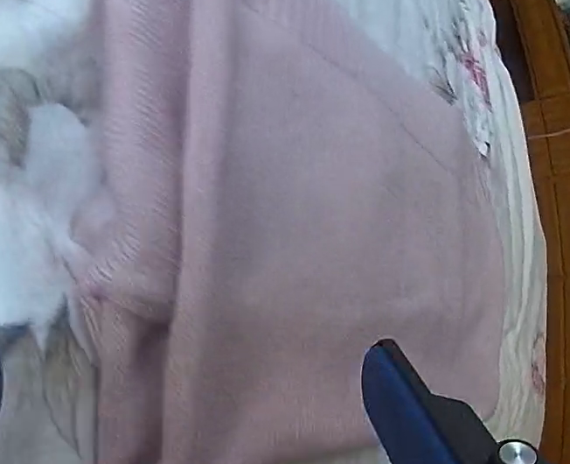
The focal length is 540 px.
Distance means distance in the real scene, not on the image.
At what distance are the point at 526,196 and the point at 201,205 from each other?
79.5 cm

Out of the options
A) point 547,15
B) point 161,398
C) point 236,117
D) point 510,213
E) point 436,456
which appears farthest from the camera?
point 547,15

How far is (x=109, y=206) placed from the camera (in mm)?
185

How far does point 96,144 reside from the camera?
0.18 m

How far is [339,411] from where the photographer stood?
29.3cm

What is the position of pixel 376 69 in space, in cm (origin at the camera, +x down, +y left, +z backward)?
(-11.1, -6.7, -36.1)

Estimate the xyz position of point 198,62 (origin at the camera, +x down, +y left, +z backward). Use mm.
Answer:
(-68, 33, -205)

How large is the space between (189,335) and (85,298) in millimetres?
45

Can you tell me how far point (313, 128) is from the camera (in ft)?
0.93

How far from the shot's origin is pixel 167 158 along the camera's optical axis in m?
0.19

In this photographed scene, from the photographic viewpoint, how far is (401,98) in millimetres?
391

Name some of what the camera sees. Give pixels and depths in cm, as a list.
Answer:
- folded sweater (320, 237): 28.9 cm

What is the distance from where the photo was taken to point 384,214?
34.9 cm

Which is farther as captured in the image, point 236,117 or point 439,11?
point 439,11

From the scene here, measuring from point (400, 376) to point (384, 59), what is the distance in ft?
1.05

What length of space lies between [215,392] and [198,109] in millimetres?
113

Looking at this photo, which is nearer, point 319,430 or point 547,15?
point 319,430

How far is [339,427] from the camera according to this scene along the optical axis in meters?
0.29
